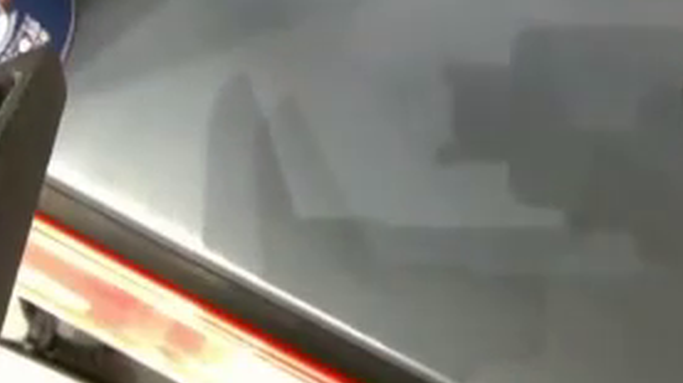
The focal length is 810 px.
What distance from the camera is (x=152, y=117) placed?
194 millimetres

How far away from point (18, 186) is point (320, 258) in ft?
0.304

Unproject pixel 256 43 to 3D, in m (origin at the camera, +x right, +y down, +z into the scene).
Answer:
(-0.022, -0.037, 0.198)

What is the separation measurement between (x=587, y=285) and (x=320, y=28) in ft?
0.288

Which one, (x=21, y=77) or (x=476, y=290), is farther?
(x=476, y=290)

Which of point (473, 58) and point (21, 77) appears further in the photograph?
point (473, 58)

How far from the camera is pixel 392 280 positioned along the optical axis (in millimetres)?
191

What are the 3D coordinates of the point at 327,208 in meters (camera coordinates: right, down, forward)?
(-0.004, 0.004, 0.192)

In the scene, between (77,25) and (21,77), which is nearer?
(21,77)

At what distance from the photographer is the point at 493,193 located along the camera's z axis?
0.641 feet

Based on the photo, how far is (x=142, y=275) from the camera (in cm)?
18.8

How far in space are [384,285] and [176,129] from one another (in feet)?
0.201

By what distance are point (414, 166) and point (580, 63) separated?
5.0 centimetres

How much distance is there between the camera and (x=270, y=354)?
18.7 centimetres

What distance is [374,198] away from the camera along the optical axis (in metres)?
0.194

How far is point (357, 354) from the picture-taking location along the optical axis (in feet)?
0.621

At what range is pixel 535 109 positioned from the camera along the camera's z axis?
200 mm

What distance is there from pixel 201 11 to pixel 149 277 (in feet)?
0.218

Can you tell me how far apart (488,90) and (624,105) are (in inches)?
1.32

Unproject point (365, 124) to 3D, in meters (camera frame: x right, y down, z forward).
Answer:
(0.005, -0.016, 0.196)

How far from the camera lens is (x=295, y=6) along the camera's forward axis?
20.0 cm
